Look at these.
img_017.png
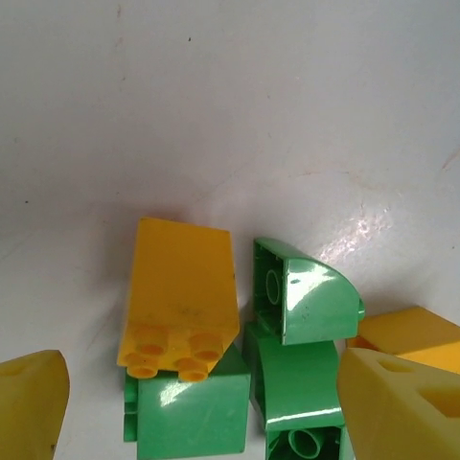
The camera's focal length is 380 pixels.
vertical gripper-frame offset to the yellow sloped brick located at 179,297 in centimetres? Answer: You need 0.6 centimeters up.
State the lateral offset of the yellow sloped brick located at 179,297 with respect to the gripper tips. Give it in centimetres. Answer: Maybe 0.6 centimeters to the left.
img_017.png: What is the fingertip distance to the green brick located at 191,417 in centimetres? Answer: 4.5 centimeters.
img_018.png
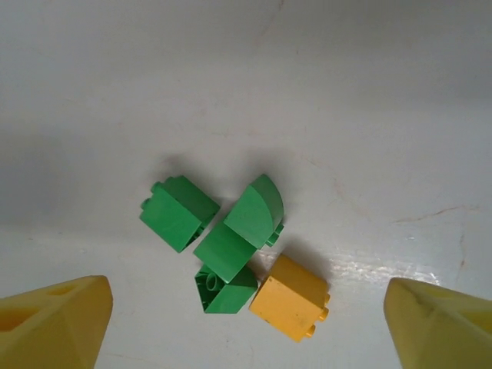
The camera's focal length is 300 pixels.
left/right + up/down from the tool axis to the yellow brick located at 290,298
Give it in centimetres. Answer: It needs 2.7 centimeters to the right and 7.4 centimeters down.
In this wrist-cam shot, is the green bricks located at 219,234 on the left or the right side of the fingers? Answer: Looks like left.
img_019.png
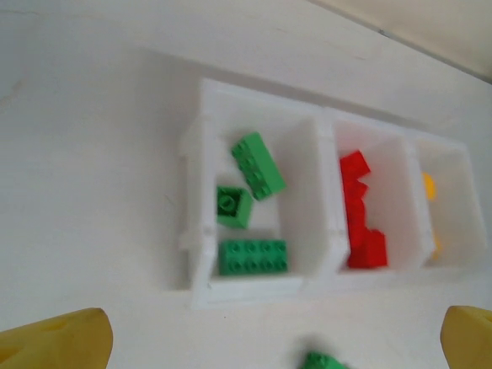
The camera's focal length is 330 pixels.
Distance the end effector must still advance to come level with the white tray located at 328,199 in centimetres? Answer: The white tray located at 328,199: 19.8 centimeters.
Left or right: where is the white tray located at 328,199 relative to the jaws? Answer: The white tray located at 328,199? right.
